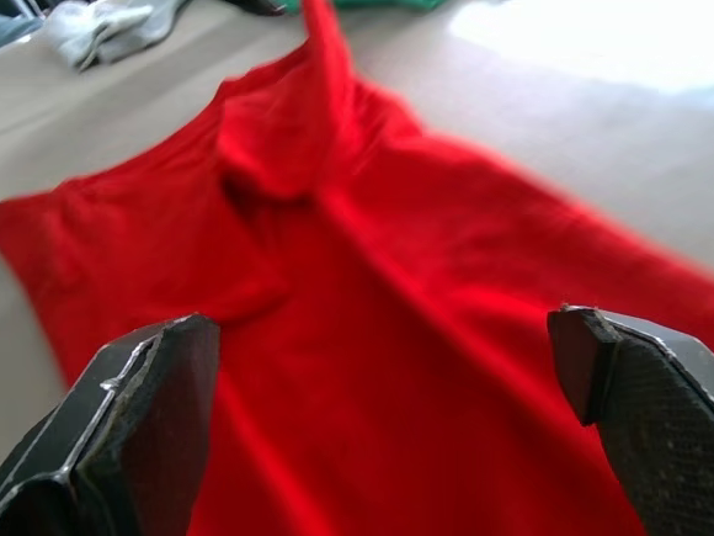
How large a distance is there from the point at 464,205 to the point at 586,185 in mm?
49

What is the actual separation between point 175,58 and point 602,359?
41.1 centimetres

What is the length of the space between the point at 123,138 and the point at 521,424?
0.303 m

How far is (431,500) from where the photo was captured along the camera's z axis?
0.129m

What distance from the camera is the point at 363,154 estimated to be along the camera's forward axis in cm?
22.0

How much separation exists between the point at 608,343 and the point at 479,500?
6.7 cm

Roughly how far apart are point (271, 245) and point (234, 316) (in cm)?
3.8

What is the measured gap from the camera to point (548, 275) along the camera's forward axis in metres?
0.161

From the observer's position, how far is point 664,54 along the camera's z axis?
0.232m

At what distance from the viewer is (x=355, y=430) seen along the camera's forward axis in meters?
0.147

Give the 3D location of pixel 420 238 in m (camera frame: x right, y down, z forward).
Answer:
(0.024, -0.011, 0.185)

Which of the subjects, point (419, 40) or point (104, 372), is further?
point (419, 40)

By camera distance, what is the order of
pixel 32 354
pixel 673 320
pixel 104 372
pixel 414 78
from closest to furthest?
pixel 104 372
pixel 673 320
pixel 32 354
pixel 414 78

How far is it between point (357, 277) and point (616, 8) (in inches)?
8.81

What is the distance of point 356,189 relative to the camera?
0.211 m

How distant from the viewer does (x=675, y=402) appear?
0.066 metres

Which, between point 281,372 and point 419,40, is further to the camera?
point 419,40

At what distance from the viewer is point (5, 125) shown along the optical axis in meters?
0.381

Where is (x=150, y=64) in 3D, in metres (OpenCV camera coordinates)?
(-0.173, -0.170, 0.397)

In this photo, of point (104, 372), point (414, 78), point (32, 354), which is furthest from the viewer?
point (414, 78)

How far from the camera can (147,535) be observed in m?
0.060

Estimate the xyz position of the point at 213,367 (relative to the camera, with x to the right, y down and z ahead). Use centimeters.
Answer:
(-2.9, 2.0, 9.7)

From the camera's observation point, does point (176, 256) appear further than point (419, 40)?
No
